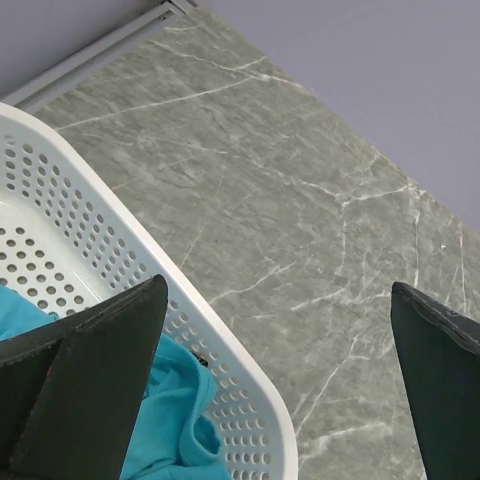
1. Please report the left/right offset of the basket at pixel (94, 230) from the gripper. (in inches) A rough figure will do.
left: 6 inches
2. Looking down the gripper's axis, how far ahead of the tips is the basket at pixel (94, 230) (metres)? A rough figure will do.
0.11 metres
